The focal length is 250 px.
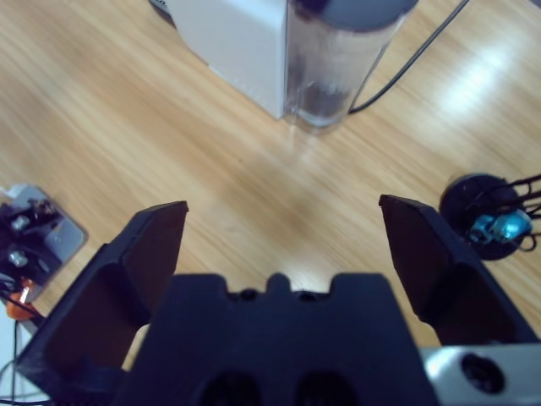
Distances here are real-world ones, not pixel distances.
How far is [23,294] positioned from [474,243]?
0.542 meters

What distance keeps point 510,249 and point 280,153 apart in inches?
12.25

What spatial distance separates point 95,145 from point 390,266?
411mm

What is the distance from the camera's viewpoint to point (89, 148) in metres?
0.329

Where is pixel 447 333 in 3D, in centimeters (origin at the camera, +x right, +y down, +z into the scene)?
(5.3, 3.7, 7.8)

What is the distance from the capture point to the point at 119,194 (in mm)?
320

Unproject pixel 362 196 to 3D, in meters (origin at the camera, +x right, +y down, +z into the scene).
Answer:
(0.109, -0.024, 0.321)

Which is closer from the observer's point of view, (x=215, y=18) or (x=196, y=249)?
(x=215, y=18)

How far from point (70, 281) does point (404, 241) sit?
0.372 meters

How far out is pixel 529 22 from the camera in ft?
1.176

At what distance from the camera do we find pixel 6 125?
334 mm

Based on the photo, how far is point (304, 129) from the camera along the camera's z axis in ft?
1.083

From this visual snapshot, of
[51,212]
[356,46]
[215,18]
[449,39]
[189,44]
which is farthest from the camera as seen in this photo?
[449,39]

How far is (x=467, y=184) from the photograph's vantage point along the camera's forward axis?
313mm

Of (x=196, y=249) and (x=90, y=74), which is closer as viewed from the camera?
(x=196, y=249)

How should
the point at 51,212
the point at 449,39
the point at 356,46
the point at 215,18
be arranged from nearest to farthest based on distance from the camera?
1. the point at 356,46
2. the point at 215,18
3. the point at 51,212
4. the point at 449,39

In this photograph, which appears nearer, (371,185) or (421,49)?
(371,185)

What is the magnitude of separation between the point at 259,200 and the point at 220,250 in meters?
0.080

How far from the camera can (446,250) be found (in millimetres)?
74

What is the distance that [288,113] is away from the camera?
31.7 cm

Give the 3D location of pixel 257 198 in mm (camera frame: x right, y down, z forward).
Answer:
(-25, -21, 321)

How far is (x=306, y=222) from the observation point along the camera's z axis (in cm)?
31.6
